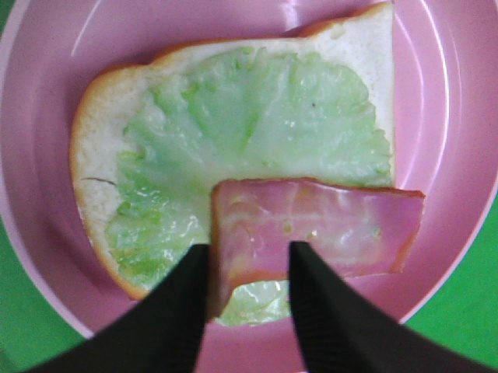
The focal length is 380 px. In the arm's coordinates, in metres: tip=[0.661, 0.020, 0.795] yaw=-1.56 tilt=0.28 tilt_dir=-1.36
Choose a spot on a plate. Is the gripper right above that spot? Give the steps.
Plate: at (57, 43)
Spot straight below the gripper: (220, 220)
Offset right in the picture ≈ -0.052 m
Offset up in the picture ≈ 0.067 m
Picture right, in the arm's axes = (cos(yaw), sin(yaw)) = (cos(-1.56), sin(-1.56)) = (0.011, -1.000)
Picture up, in the arm's axes = (-sin(yaw), cos(yaw)) = (1.000, 0.011)
Move = offset right · picture right + offset up · picture up = -0.052 · (0.011, -1.000) + 0.067 · (1.000, 0.011) = (0.066, 0.053) m
Target = tip + move = (0.661, 0.020) + (0.066, 0.053) = (0.727, 0.073) m
Distance to move = √(0.066² + 0.053²) = 0.085 m
Lined up (within 0.02 m)? 0.085 ≥ 0.02, so no
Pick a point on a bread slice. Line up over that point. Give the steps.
Bread slice: at (356, 42)
Spot straight below the gripper: (220, 220)
Offset right in the picture ≈ 0.056 m
Offset up in the picture ≈ 0.069 m
Picture right, in the arm's axes = (cos(yaw), sin(yaw)) = (cos(-1.56), sin(-1.56)) = (0.011, -1.000)
Picture up, in the arm's axes = (-sin(yaw), cos(yaw)) = (1.000, 0.011)
Move = offset right · picture right + offset up · picture up = 0.056 · (0.011, -1.000) + 0.069 · (1.000, 0.011) = (0.070, -0.055) m
Target = tip + move = (0.661, 0.020) + (0.070, -0.055) = (0.731, -0.035) m
Distance to move = √(0.070² + (-0.055)²) = 0.089 m
Lined up already (within 0.02 m)? 0.089 ≥ 0.02, so no
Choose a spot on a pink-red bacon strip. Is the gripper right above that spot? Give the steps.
Pink-red bacon strip: at (362, 229)
Spot straight below the gripper: (220, 220)
Offset right in the picture ≈ 0.050 m
Offset up in the picture ≈ 0.001 m
Picture right, in the arm's axes = (cos(yaw), sin(yaw)) = (cos(-1.56), sin(-1.56)) = (0.011, -1.000)
Picture up, in the arm's axes = (-sin(yaw), cos(yaw)) = (1.000, 0.011)
Move = offset right · picture right + offset up · picture up = 0.050 · (0.011, -1.000) + 0.001 · (1.000, 0.011) = (0.002, -0.050) m
Target = tip + move = (0.661, 0.020) + (0.002, -0.050) = (0.663, -0.030) m
Distance to move = √(0.002² + (-0.050)²) = 0.050 m
Lined up (within 0.02 m)? 0.050 ≥ 0.02, so no
